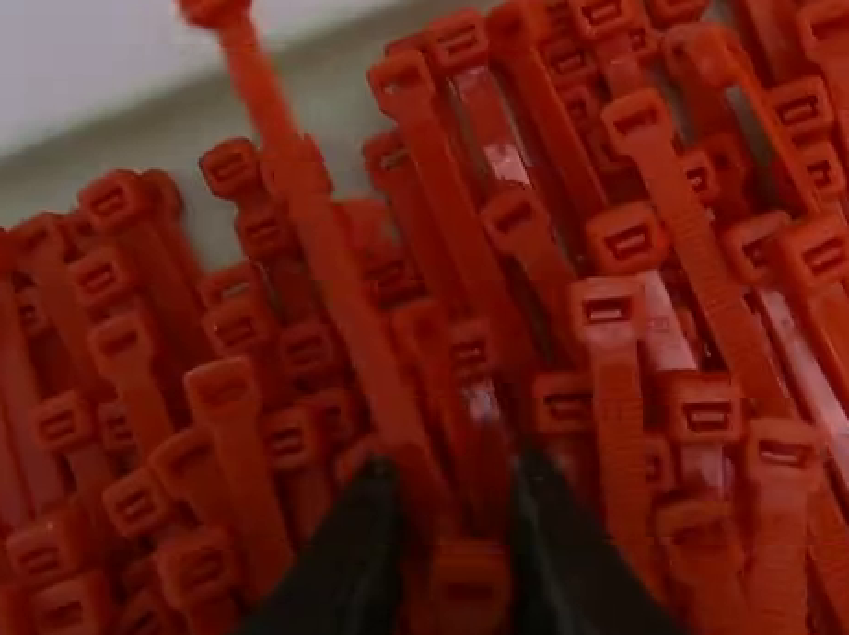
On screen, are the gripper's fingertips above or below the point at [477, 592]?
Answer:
above
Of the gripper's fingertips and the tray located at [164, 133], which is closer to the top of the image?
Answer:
the tray located at [164, 133]
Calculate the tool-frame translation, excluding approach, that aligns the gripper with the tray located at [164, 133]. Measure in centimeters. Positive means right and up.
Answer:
-4.9, 3.4
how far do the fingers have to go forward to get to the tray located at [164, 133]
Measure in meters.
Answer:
0.046
